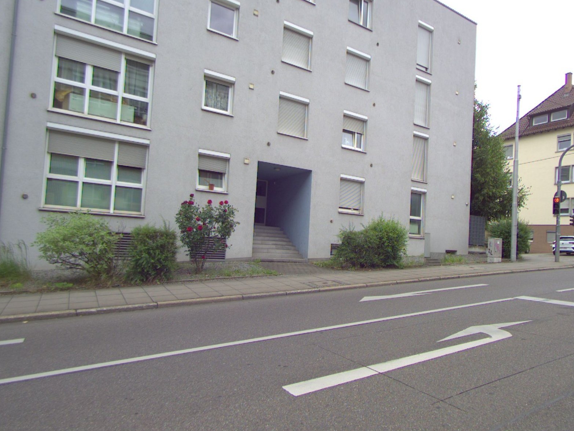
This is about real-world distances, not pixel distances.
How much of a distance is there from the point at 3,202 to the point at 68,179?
1.67 m

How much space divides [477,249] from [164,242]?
18583 millimetres

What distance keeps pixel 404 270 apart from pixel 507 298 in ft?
15.1

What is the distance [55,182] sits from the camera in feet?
35.2

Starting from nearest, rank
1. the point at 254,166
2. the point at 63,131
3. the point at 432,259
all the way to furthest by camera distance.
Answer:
the point at 63,131 → the point at 254,166 → the point at 432,259

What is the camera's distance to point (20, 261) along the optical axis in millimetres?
10073

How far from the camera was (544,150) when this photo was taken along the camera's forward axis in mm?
34889

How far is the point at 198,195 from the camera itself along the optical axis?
1262 cm

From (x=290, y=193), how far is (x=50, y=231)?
9642 mm

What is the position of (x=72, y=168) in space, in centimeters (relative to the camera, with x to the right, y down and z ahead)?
(-644, -135, 1095)

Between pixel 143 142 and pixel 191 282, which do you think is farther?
pixel 143 142

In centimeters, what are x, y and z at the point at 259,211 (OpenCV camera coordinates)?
(-140, -17, 1876)

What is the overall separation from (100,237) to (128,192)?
10.2 feet

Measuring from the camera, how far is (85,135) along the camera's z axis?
11056 millimetres

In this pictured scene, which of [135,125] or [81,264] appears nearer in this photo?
[81,264]

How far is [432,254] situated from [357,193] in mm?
4110

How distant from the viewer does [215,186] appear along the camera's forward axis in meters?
13.1

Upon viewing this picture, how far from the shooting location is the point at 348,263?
12865 millimetres

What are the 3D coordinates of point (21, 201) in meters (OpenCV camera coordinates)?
(-7.37, -0.37, 10.14)

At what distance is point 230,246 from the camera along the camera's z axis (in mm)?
13190

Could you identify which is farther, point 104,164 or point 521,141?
point 521,141

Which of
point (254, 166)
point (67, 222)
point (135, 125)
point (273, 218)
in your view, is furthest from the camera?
point (273, 218)

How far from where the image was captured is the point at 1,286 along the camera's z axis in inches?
316
